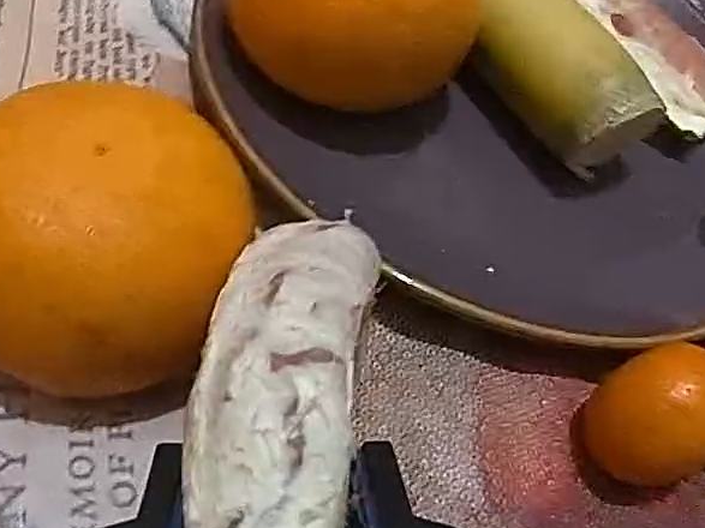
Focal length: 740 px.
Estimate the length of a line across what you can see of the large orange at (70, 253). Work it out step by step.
Physical size ≈ 5.7 cm
Opposite edges: (16, 379), (142, 89)
Size in the image = √((142 - 16)² + (379 - 89)²) = 316 px
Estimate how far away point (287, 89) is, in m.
0.18
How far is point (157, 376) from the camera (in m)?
0.13
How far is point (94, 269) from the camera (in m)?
0.11
